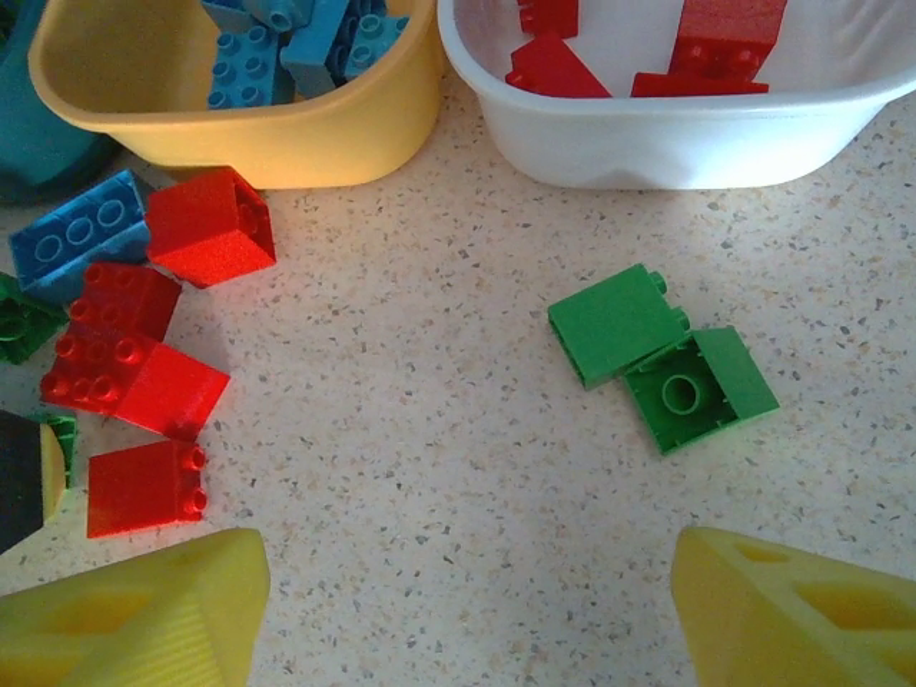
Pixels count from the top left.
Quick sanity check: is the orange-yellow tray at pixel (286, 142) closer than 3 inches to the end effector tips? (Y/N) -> N
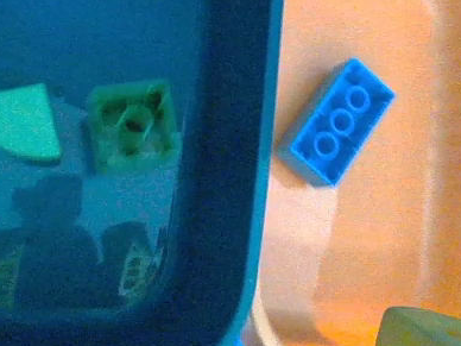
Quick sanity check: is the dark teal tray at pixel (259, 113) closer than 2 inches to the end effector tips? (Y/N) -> N
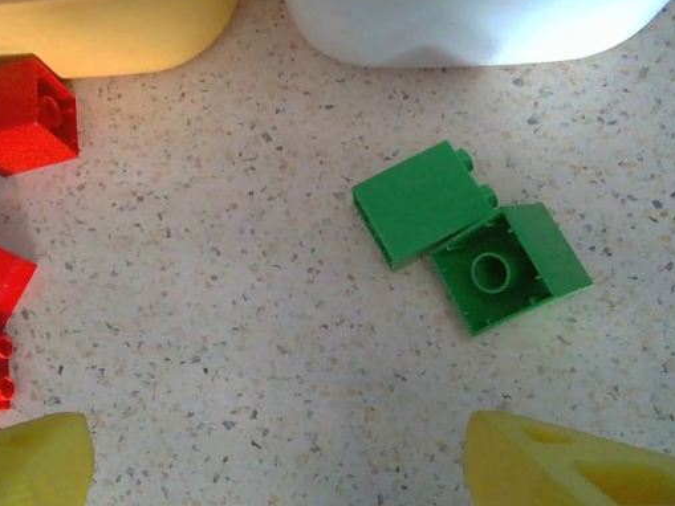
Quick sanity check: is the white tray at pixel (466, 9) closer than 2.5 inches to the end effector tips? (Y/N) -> N
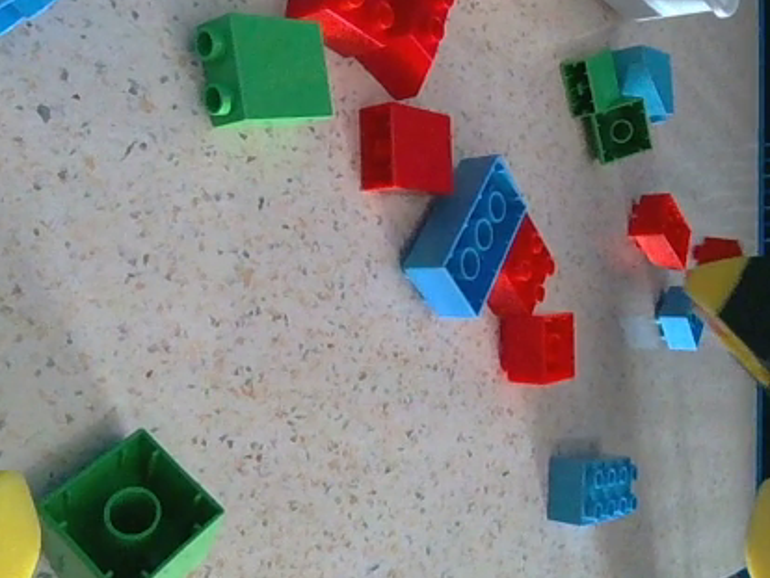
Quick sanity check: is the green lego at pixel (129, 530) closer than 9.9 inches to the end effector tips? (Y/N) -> Y
